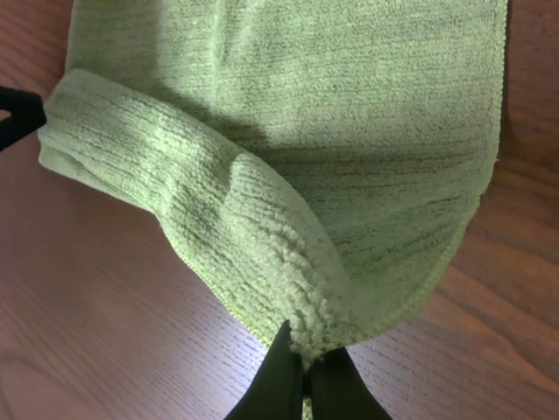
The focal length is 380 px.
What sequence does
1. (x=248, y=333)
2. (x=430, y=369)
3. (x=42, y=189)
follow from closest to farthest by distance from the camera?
1. (x=430, y=369)
2. (x=248, y=333)
3. (x=42, y=189)

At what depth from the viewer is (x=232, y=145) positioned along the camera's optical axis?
21.7 centimetres

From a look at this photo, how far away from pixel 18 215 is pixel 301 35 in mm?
282

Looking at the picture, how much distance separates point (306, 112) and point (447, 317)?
0.417 ft

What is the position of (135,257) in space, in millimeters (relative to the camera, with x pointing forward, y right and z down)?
(270, -100, 33)

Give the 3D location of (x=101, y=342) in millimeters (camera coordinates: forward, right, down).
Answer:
(286, -130, 98)

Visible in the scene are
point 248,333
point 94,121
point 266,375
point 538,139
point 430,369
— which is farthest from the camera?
point 94,121

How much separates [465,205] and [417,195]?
22 millimetres

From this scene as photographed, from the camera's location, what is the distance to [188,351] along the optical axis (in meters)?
0.25

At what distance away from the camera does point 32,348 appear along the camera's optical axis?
324 millimetres

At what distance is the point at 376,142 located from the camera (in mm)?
189

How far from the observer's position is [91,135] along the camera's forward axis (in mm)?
250

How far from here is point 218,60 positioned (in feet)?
0.76

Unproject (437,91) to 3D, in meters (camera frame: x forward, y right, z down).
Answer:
(0.177, 0.076, -0.057)

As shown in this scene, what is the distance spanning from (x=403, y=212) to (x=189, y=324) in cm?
15.5

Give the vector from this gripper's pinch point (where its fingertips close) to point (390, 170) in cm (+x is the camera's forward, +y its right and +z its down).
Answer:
(9.2, 5.1, -5.4)

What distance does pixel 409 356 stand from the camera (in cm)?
18.6

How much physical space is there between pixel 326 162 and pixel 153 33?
154mm

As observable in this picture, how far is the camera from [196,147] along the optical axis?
21.2 centimetres

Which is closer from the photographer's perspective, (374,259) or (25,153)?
(374,259)

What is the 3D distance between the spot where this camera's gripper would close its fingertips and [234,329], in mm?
147

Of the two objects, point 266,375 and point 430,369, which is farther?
point 430,369

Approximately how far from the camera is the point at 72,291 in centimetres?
30.0

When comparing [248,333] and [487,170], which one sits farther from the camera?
[248,333]

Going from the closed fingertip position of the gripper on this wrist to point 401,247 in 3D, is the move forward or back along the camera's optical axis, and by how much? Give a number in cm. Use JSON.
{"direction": "forward", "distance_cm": 8.2}

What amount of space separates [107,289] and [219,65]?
17.8 centimetres

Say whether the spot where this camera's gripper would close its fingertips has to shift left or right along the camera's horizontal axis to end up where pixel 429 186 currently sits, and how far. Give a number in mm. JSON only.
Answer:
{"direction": "right", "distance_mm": 67}
